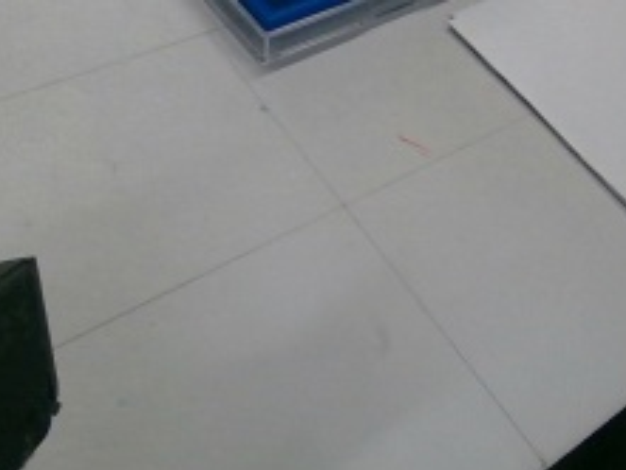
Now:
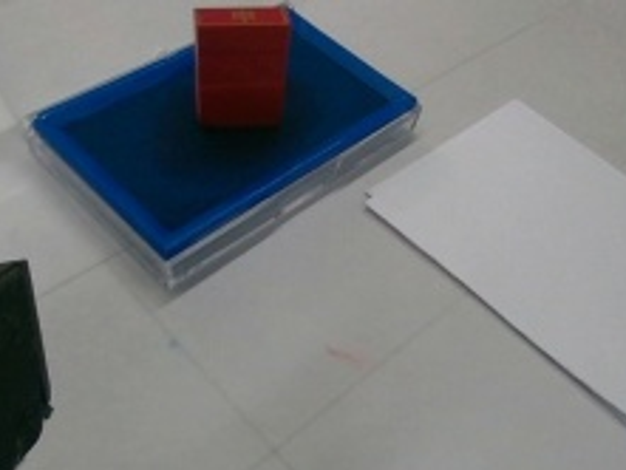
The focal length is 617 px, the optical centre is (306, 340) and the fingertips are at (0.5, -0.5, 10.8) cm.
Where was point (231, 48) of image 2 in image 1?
out of view
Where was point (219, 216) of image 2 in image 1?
[319, 4]
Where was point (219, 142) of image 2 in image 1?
out of view
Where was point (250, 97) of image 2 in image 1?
out of view
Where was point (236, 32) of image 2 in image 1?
out of view
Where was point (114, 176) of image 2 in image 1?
out of view
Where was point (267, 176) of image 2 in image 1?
out of view
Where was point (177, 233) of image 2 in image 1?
[279, 8]
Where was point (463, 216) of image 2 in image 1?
[537, 47]
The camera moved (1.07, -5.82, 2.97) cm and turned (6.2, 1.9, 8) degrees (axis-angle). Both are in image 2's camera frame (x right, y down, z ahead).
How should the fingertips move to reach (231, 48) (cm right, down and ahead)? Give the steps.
Match in image 1: out of view, so can't triangulate
Estimated depth ≈ 21.2 cm
Right of the camera = (x - centre x) × depth / focal length = (231 - 306) × 21.2 / 617 = -2.6 cm
Down from the camera = (y - centre y) × depth / focal length = (48 - 340) × 21.2 / 617 = -10.0 cm
Offset = (right, down, depth) - fingertips = (-2.6, -10.0, 21.2) - (0.5, -0.5, 10.8) = (-3.1, -9.5, 10.4) cm
Is that point where the fingertips would close? no
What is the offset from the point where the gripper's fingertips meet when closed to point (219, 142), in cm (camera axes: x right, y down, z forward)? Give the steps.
Match in image 1: out of view, so can't triangulate
Estimated depth ≈ 23.4 cm
Right of the camera = (x - centre x) × depth / focal length = (219 - 306) × 23.4 / 617 = -3.3 cm
Down from the camera = (y - centre y) × depth / focal length = (142 - 340) × 23.4 / 617 = -7.5 cm
Offset = (right, down, depth) - fingertips = (-3.3, -7.5, 23.4) - (0.5, -0.5, 10.8) = (-3.8, -7.0, 12.6) cm
Is that point where the fingertips would close? no
